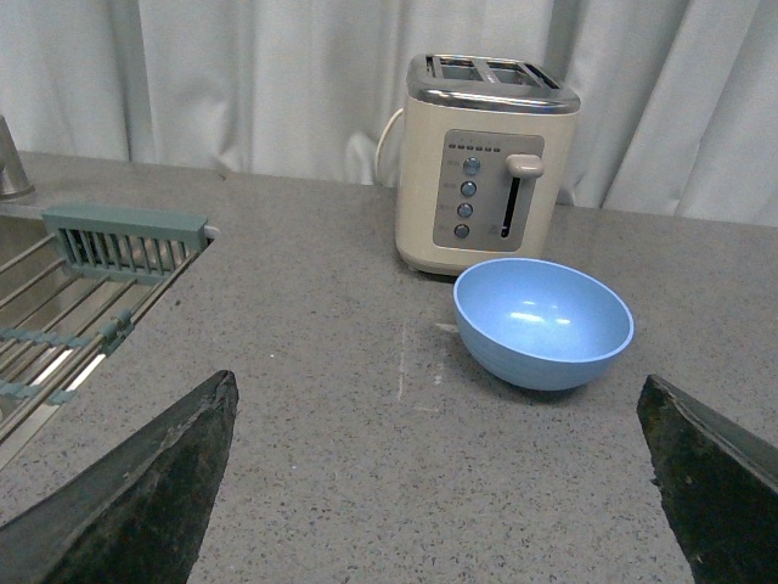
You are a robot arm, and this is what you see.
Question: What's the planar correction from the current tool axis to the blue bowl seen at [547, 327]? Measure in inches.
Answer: The in-plane displacement from the gripper axis to the blue bowl seen at [547, 327] amounts to 5.1 in to the right and 6.6 in down.

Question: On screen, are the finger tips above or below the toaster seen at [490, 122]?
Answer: The finger tips appear below the toaster seen at [490, 122] in the picture.

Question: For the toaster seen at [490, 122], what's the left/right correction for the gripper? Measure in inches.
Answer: 3.0 in to the right to line up with the toaster seen at [490, 122].

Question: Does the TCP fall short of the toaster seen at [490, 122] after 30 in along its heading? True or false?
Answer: False.

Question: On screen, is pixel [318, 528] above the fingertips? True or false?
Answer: False.

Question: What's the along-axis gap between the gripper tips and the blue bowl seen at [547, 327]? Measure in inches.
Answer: Around 10.9 in forward.

